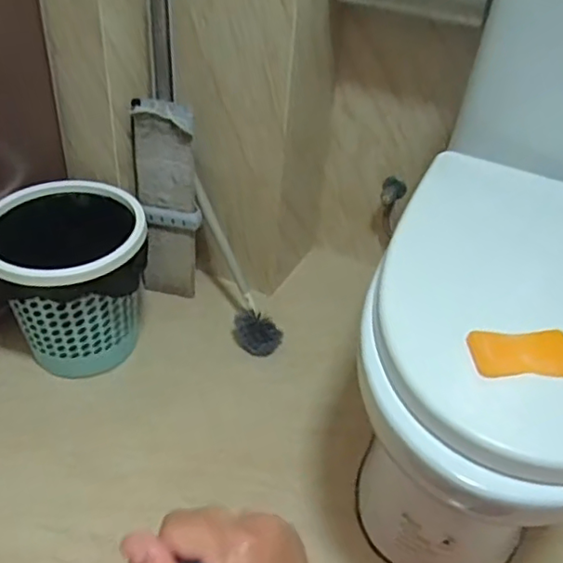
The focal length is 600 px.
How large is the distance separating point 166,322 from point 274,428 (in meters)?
0.316

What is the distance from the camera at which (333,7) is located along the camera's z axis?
3.430ft

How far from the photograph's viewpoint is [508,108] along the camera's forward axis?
95.0cm

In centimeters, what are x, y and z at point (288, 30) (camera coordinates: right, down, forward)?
(1.1, -39.2, 94.2)

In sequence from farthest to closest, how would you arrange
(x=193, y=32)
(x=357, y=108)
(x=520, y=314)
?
(x=357, y=108) > (x=193, y=32) > (x=520, y=314)

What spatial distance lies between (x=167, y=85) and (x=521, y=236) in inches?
24.86

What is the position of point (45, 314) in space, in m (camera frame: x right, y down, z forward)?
(-0.379, 0.053, 0.953)

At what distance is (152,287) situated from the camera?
4.009ft

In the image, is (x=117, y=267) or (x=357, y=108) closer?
(x=117, y=267)

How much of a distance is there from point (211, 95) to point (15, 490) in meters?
0.729

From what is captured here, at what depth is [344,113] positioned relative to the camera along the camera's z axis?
1207 mm

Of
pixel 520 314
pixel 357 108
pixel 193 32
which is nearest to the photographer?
pixel 520 314

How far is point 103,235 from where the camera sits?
1.099 m

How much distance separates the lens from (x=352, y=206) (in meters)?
1.309

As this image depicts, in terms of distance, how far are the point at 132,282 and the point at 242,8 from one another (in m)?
0.477

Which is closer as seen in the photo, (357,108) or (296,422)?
(296,422)

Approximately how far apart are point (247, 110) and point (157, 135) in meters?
0.164

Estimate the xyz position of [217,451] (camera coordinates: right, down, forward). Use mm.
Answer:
(-106, 282, 999)

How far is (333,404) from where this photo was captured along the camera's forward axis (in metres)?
1.019

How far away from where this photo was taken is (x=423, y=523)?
793mm

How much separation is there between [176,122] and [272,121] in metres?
0.164

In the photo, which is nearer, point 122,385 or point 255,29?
point 255,29

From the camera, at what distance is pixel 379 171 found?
1.241 meters
